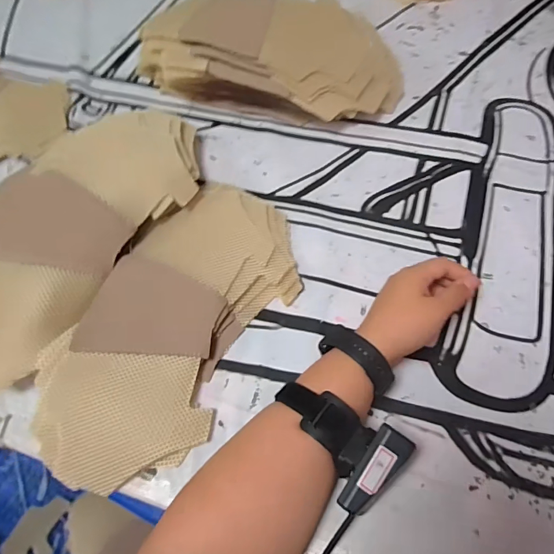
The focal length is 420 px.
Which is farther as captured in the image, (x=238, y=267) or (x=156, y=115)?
(x=156, y=115)

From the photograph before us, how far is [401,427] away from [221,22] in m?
0.523

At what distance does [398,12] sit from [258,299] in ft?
2.026

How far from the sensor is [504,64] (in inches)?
24.50

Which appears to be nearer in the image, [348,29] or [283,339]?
[283,339]

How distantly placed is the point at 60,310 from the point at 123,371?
9.4 cm

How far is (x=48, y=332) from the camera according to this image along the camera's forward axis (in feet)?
1.401

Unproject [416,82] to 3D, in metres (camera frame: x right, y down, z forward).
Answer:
(0.205, -0.281, 0.613)

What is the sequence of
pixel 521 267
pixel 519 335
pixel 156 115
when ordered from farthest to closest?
1. pixel 156 115
2. pixel 521 267
3. pixel 519 335

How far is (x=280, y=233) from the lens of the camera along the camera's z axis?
480 mm

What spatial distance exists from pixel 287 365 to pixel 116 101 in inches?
19.58

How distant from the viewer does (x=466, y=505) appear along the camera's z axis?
325mm

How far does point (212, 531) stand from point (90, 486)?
0.144 metres

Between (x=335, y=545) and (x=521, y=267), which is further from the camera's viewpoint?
(x=521, y=267)

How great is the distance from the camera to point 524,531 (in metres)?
0.311

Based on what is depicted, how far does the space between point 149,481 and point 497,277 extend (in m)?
0.391

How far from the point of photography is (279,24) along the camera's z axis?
54.2 cm

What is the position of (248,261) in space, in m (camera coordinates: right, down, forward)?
(-0.028, -0.016, 0.456)

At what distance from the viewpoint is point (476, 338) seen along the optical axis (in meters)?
0.400

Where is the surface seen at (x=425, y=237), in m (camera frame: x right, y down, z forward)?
(0.170, -0.044, 0.470)

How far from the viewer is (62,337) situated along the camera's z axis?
0.412m

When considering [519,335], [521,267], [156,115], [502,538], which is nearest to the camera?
[502,538]

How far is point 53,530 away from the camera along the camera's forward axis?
108.5cm
